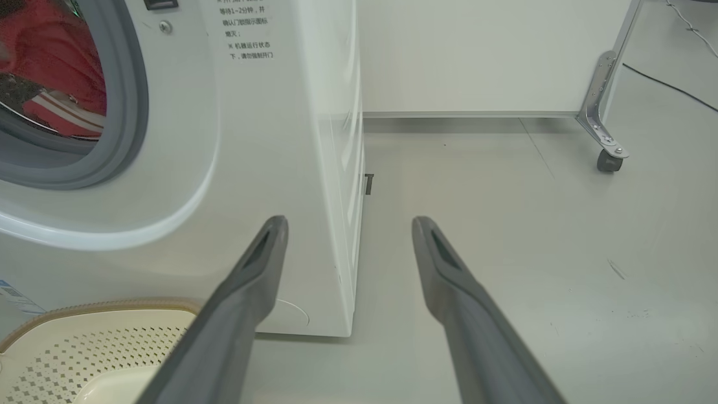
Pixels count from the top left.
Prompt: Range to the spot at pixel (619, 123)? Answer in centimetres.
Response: 90.0 cm.

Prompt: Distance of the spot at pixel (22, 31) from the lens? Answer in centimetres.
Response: 24.9 cm.

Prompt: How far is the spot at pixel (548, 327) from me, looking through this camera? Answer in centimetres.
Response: 47.6 cm.

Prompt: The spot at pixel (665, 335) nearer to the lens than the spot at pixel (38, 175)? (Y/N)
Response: N.

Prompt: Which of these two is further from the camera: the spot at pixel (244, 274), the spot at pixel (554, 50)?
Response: The spot at pixel (554, 50).

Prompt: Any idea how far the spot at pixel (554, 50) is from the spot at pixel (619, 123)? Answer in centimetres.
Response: 36.4 cm.

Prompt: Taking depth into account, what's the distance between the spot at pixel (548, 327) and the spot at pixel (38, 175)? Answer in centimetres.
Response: 65.5 cm.

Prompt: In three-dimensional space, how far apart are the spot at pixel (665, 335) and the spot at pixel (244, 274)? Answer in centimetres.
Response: 62.0 cm.

